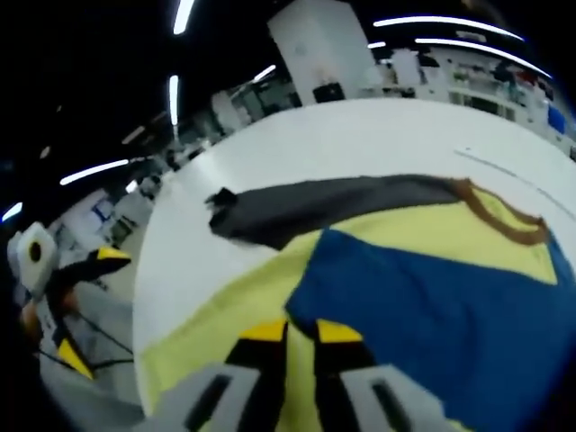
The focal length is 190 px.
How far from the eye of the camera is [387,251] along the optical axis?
0.461 ft

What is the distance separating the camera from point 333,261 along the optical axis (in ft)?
0.496

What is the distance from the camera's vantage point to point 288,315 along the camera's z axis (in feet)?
0.440

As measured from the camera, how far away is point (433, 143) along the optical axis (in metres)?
0.254

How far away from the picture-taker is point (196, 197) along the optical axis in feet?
1.453

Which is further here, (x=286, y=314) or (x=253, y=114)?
(x=253, y=114)

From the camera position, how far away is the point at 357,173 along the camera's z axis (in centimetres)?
25.3

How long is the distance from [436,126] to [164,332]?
64.3cm

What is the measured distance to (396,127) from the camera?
0.356 meters

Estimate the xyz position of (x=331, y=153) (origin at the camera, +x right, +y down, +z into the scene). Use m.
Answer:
(0.069, -0.155, 0.337)

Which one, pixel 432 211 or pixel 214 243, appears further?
pixel 214 243

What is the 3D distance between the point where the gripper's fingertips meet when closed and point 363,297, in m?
0.038

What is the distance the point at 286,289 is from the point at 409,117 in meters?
0.570

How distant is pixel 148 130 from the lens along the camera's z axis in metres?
3.364

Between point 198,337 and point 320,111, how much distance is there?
1015mm

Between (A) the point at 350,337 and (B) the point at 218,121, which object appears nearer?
(A) the point at 350,337

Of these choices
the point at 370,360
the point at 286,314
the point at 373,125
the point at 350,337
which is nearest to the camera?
the point at 370,360

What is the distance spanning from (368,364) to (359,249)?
99 millimetres

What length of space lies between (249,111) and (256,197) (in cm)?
595.8

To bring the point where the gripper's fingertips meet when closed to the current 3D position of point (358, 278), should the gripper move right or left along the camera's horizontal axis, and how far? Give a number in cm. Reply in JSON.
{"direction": "right", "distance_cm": 3.5}

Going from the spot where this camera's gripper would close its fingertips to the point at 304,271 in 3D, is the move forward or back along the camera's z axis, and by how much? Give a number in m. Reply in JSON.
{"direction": "forward", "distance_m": 0.031}

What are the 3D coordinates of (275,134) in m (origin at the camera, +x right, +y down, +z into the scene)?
(-0.079, -0.391, 0.668)

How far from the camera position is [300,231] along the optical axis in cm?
19.8

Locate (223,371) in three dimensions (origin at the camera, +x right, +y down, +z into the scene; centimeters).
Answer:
(-2.9, 5.6, 5.8)

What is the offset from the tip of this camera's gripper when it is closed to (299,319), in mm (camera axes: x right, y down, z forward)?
(-9, 7, 0)

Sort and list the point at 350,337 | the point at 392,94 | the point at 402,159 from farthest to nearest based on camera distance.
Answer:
the point at 392,94 → the point at 402,159 → the point at 350,337

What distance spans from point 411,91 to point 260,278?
4.755 metres
